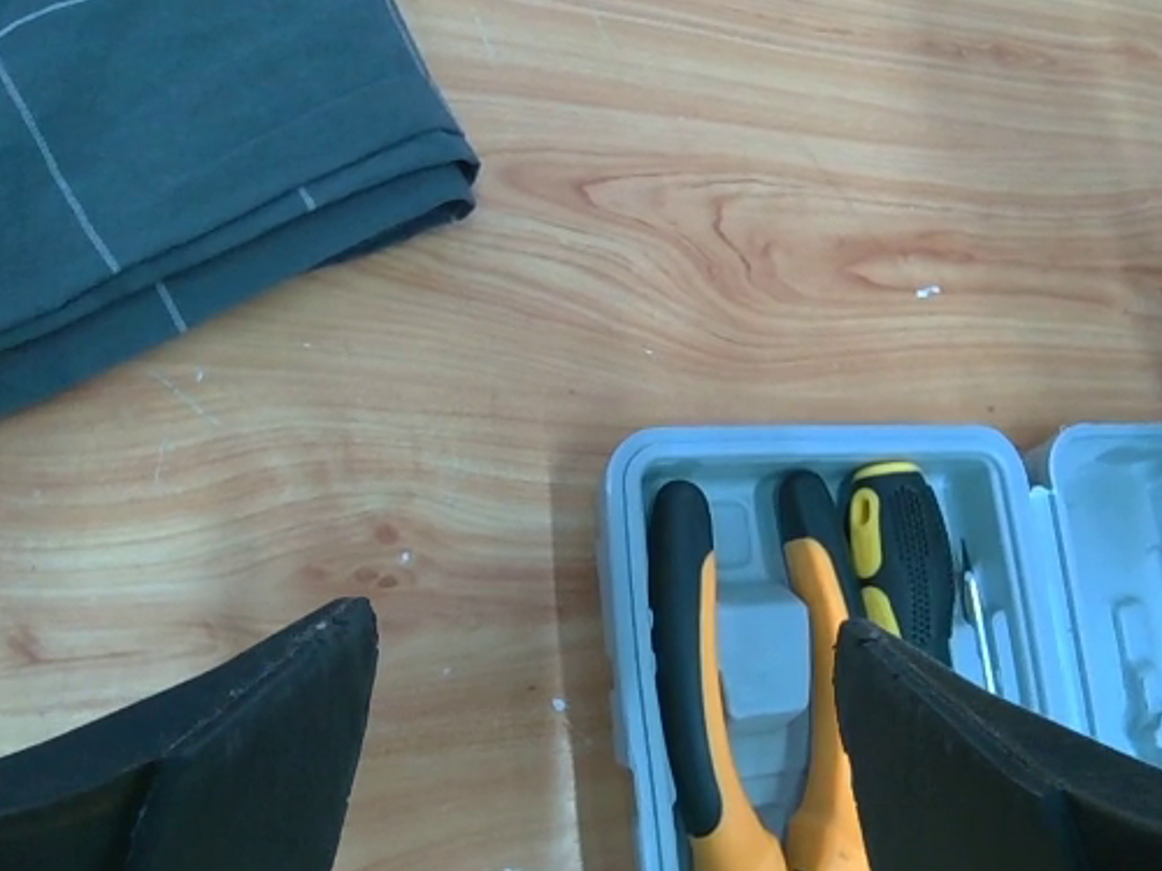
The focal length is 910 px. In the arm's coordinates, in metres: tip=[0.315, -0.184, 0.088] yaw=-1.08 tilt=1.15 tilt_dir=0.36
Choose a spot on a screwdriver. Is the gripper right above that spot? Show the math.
Screwdriver: pixel (895, 519)
Going straight down, the gripper lands at: (513, 672)
Gap right in the image: about 0.089 m
Gap up in the image: about 0.040 m
Image right, in the arm's axes = (cos(yaw), sin(yaw)) = (cos(-1.08), sin(-1.08)) = (0.471, -0.882)
Image up, in the arm's axes = (-sin(yaw), cos(yaw)) = (0.882, 0.471)
Move = gap right * image right + gap up * image up = 0.089 * (0.471, -0.882) + 0.040 * (0.882, 0.471) = (0.077, -0.060) m
Goal = tip + move = (0.315, -0.184) + (0.077, -0.060) = (0.392, -0.244) m
Distance to move = sqrt(0.077^2 + (-0.060)^2) = 0.098 m
Lined up (within 0.02 m)? 0.098 >= 0.02, so no
